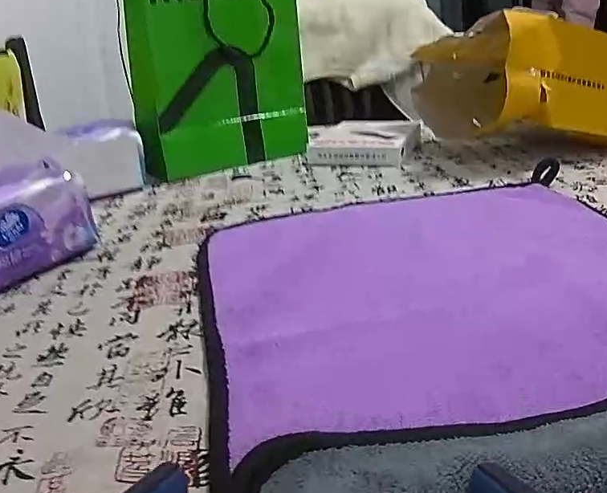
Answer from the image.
Could you figure out which of point (30, 32) and point (0, 240) is farther away?
(a) point (30, 32) (b) point (0, 240)
=> a
For this image, determine the depth of point (379, 174).
(a) 573 millimetres (b) 277 millimetres (c) 134 millimetres
=> a
What's the distance to point (563, 464) from the camera position?
(a) 160 millimetres (b) 59 millimetres (c) 97 millimetres (d) 36 millimetres
=> a
